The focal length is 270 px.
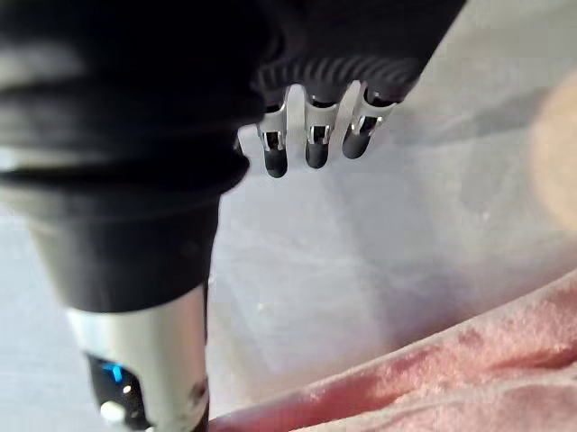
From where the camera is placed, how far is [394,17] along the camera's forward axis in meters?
0.061

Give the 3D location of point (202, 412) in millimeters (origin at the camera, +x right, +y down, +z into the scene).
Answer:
(-24, 57, 84)

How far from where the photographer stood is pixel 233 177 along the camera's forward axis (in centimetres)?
6.3

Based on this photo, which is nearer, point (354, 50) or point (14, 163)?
point (14, 163)

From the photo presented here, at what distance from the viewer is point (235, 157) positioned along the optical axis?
0.206 feet

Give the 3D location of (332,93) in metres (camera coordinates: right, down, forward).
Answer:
(0.021, -0.055, 0.111)

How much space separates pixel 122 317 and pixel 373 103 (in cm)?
11.9

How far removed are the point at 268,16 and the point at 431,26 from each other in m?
0.042

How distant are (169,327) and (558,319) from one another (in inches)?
8.06

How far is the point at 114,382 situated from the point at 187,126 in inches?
2.45

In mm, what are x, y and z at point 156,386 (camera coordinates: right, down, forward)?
(-31, 40, 68)

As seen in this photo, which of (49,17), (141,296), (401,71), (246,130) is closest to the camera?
(49,17)

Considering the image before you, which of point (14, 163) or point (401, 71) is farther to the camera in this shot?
point (401, 71)

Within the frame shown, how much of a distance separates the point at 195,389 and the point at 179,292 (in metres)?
0.033

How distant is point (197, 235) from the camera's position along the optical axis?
0.204ft

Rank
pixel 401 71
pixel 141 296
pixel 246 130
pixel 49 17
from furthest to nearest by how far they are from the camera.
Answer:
pixel 246 130, pixel 401 71, pixel 141 296, pixel 49 17

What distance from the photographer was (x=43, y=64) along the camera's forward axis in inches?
1.56

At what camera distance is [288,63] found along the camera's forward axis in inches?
2.66

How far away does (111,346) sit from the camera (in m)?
0.062

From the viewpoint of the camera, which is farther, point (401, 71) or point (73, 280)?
point (401, 71)

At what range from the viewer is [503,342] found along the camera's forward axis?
154mm

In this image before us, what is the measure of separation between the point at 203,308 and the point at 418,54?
91 millimetres

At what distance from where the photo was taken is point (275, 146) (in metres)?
0.148
